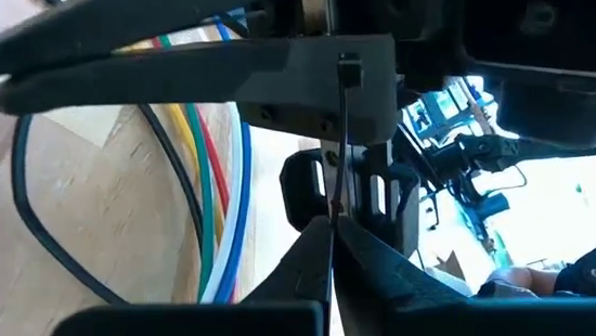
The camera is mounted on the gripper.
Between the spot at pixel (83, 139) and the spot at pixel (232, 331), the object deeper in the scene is the spot at pixel (83, 139).
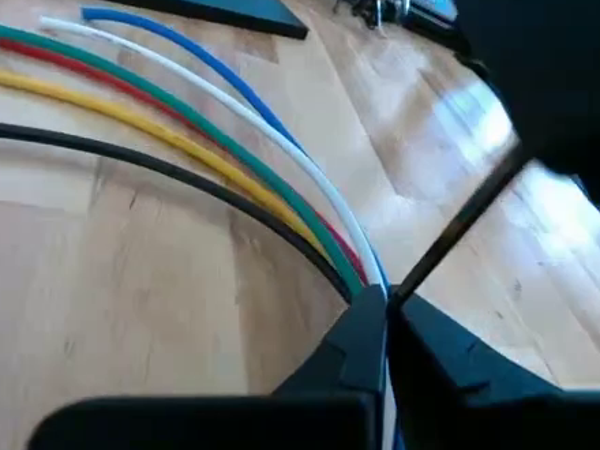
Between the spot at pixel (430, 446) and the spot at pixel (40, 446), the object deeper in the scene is the spot at pixel (430, 446).
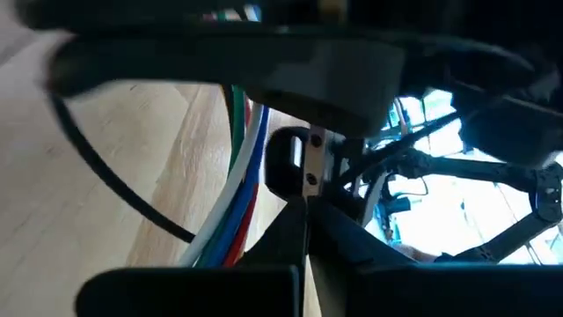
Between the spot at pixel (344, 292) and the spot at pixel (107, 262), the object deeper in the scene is the spot at pixel (107, 262).
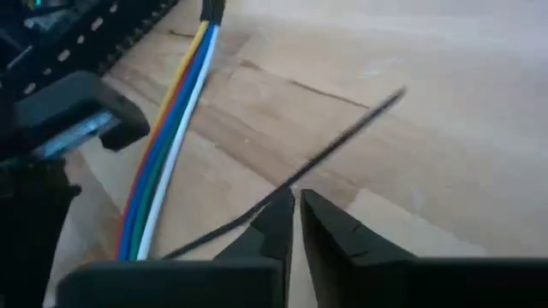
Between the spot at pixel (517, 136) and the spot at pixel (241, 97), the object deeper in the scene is the spot at pixel (241, 97).
